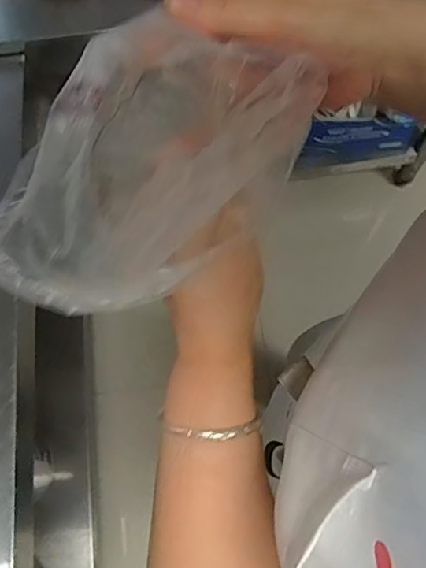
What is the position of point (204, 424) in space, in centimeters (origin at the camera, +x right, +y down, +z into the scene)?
(-0.5, 7.9, 30.2)

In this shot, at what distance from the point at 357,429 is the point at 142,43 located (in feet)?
0.646

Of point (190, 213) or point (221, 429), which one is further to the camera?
point (221, 429)

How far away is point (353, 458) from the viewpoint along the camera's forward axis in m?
0.225

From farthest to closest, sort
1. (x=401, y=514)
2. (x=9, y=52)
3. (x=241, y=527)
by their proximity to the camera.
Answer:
(x=9, y=52) > (x=241, y=527) > (x=401, y=514)

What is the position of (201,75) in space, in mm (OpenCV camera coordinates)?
(-5, -99, 248)

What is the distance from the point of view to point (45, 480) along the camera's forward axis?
4.065ft

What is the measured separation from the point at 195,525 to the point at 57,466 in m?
1.061

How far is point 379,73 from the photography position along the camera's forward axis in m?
0.287

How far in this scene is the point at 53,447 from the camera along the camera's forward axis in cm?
120.0

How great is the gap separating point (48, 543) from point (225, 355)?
1.063 meters

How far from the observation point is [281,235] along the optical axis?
1684mm

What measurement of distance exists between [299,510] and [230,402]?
0.082 metres

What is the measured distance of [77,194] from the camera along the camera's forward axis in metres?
0.204

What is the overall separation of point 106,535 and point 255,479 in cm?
104.1

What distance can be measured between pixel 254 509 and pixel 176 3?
0.896ft

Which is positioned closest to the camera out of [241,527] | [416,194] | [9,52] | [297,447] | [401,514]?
[401,514]

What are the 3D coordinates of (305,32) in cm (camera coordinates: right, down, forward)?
(4.5, -12.4, 25.9)

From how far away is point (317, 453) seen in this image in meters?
0.245

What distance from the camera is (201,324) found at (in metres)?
0.295

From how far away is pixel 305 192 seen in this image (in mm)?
1604

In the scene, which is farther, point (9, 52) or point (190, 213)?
point (9, 52)

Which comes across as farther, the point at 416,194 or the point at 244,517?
the point at 416,194
